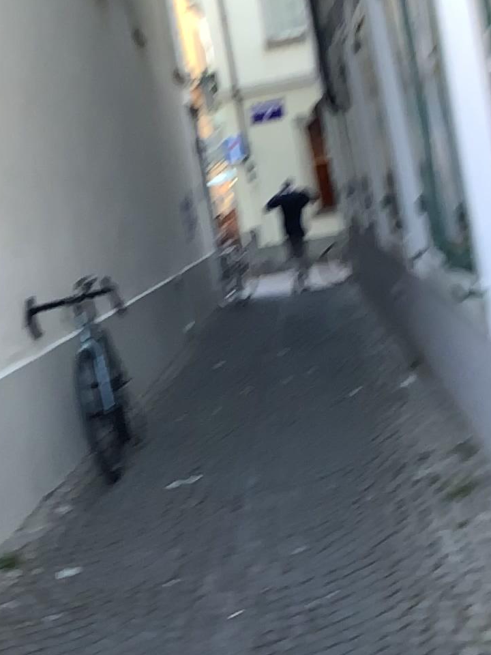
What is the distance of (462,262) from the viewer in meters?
4.13

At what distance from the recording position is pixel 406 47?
4.52 m

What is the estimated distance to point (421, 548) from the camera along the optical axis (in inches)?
146

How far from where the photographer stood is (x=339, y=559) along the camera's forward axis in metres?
3.79

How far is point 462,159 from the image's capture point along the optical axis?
361 cm

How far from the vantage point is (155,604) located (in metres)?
3.66

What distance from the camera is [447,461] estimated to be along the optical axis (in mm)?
4753
